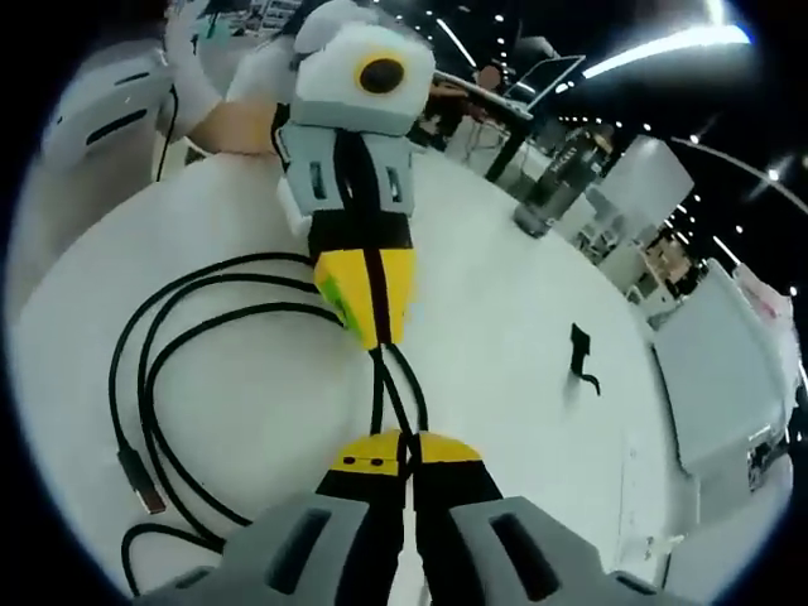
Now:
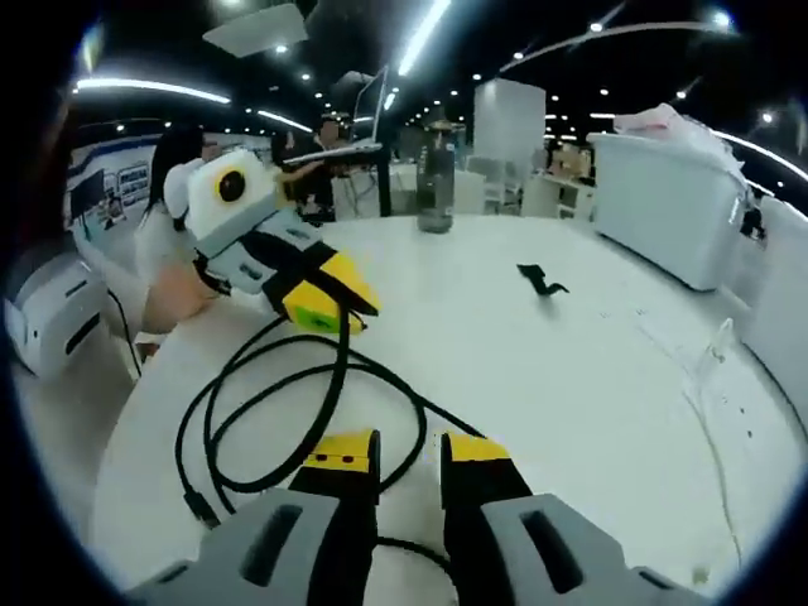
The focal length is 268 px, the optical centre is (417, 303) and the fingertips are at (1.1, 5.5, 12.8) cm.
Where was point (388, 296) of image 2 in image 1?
[439, 264]
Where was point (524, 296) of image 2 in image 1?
[559, 362]
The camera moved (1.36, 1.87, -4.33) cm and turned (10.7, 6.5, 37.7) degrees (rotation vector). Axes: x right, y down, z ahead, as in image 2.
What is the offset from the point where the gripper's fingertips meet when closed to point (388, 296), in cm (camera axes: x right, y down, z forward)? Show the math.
Match in image 1: (439, 264)
Lens distortion: small
Corrected for the turn = (439, 264) rotated by (-10.7, -6.5, -37.7) degrees = (398, 315)
Shift in y = 315 - 296 = 19 px
Pixels from centre = 315 - 303 = 12 px
Depth = (focal length × move down - pixels from centre × move ahead) / shift = (268 × 1.87 - 12 × (-4.33)) / 19 = (501.16 - (-51.96)) / 19 = 553.12 / 19 = 29.1 cm
Right of the camera = (x - centre x) × depth / focal length = (388 - 417) × 29.1 / 268 = -3.1 cm
Down from the camera = (y - centre y) × depth / focal length = (296 - 303) × 29.1 / 268 = -0.8 cm
Offset = (right, down, depth) - fingertips = (-3.1, -0.8, 29.1) - (1.1, 5.5, 12.8) = (-4.2, -6.3, 16.3) cm
Is that point where the fingertips would close? no
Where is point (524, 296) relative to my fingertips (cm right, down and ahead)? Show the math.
Match in image 1: (559, 362)
Lens distortion: too large to triangulate
Depth ≈ 29.9 cm
Right of the camera ≈ 12.7 cm
Down from the camera ≈ -0.9 cm
Offset = (right, down, depth) - fingertips = (12.7, -0.9, 29.9) - (1.1, 5.5, 12.8) = (11.6, -6.4, 17.1) cm
Is that point where the fingertips would close? no
